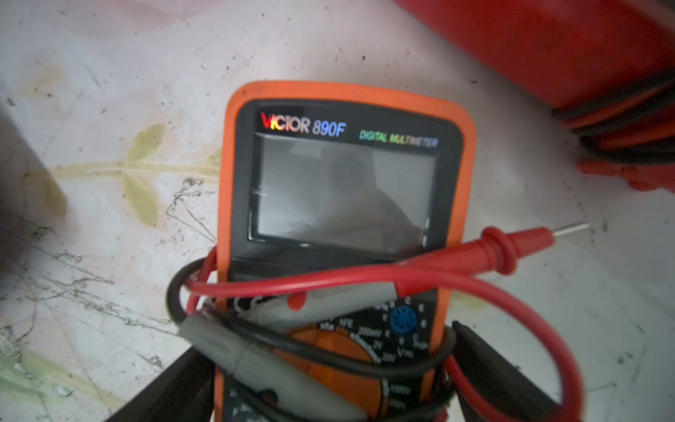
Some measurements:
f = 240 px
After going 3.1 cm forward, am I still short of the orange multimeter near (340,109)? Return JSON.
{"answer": false}
